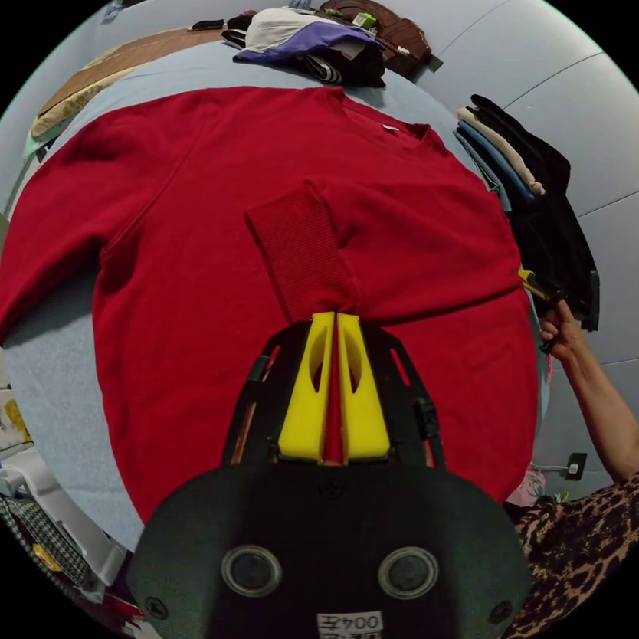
Query: Please tell me the depth of the surface at <432, 211> as seen from the camera.
Result: 0.240 m
Query: From the surface at <457, 162>, how far is the surface at <475, 202>?
Result: 0.124 m
Query: Which object, the surface at <410, 434> or the surface at <279, 204>, has more distance to the camera?
Result: the surface at <279, 204>
